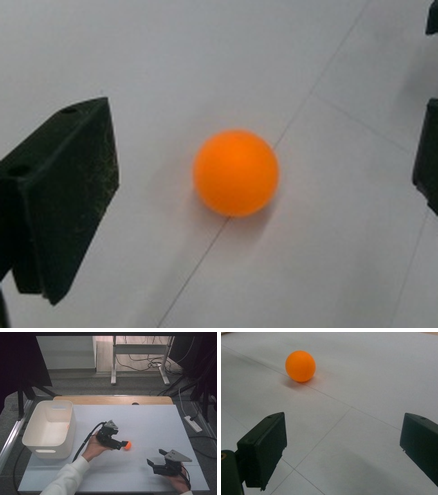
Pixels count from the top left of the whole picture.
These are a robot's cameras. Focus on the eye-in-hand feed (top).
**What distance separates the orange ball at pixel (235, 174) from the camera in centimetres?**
about 16.6 cm

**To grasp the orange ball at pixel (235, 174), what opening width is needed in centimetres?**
about 3.9 cm

